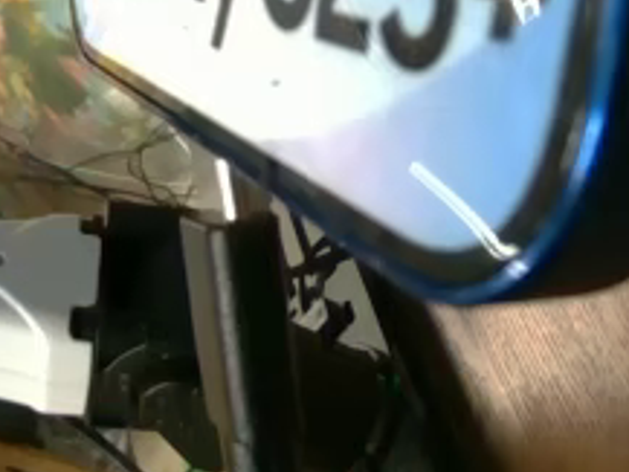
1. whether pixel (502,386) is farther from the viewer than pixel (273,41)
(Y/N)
Y.
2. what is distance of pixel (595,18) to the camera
32 mm.
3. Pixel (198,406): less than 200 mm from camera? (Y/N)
N.
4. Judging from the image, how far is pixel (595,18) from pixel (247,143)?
29 mm.
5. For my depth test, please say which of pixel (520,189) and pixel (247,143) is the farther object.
Pixel (247,143).
